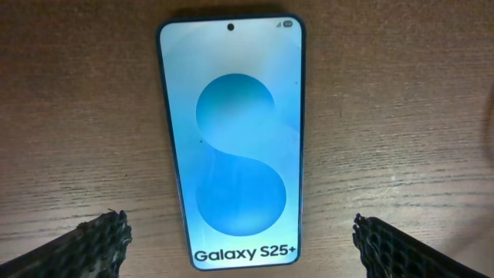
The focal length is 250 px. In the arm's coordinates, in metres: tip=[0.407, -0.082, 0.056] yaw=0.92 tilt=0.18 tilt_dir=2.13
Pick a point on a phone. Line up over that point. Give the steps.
Phone: at (232, 59)
Where the gripper would land: (239, 169)
Error right in the picture ≈ -0.004 m
Error up in the picture ≈ 0.063 m
Picture right, in the arm's axes = (cos(yaw), sin(yaw)) = (cos(0.92), sin(0.92)) = (0.606, 0.796)
Picture up, in the arm's axes = (-sin(yaw), cos(yaw)) = (-0.796, 0.606)
Move = error right · picture right + error up · picture up = -0.004 · (0.606, 0.796) + 0.063 · (-0.796, 0.606) = (-0.053, 0.035) m
Goal = tip + move = (0.407, -0.082) + (-0.053, 0.035) = (0.354, -0.047) m
Length of the move = √((-0.053)² + 0.035²) = 0.064 m
Lined up to begin with (within 0.02 m)? 0.064 ≥ 0.02, so no
